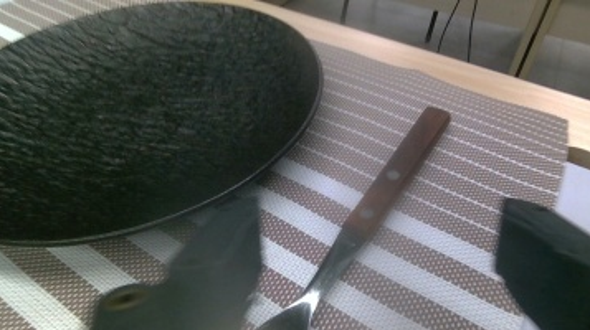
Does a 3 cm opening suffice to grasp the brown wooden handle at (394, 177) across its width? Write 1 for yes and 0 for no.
1
